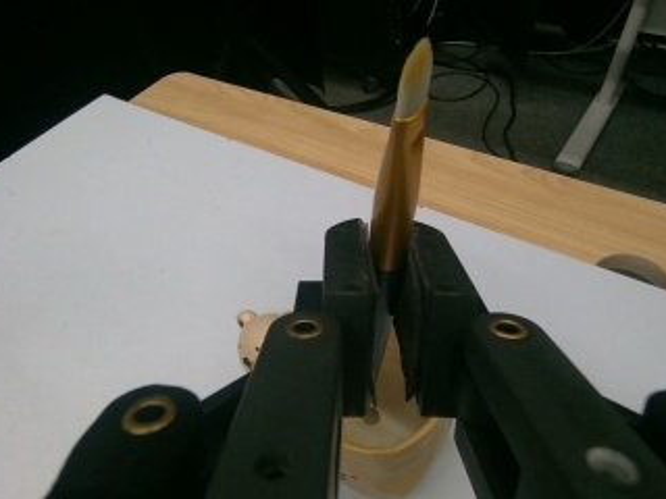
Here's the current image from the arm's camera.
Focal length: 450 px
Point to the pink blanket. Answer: I don't see the pink blanket anywhere in the frame.
From the camera, how far is the spot at pixel <592, 113>, in mm? Roughly is fine. Answer: approx. 1391 mm
Where in the image do you see the cup, and how far from the camera (in mm)? Answer: <394, 458>, 162 mm
Where in the image can you see a brush? Answer: <402, 156>
